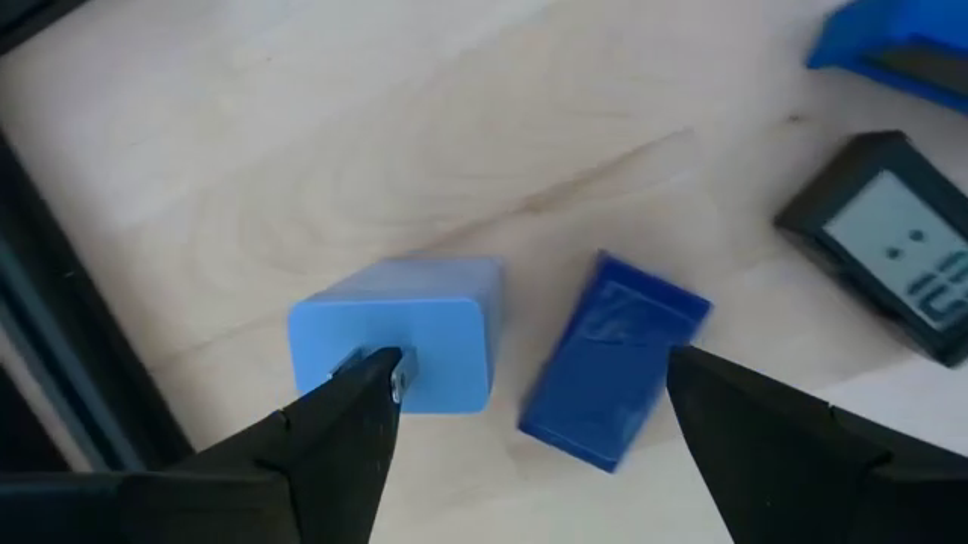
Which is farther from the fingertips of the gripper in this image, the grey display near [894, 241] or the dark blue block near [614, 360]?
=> the grey display
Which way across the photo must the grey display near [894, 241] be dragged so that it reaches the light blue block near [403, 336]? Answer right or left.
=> left
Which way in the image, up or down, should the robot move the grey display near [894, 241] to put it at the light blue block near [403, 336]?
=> down
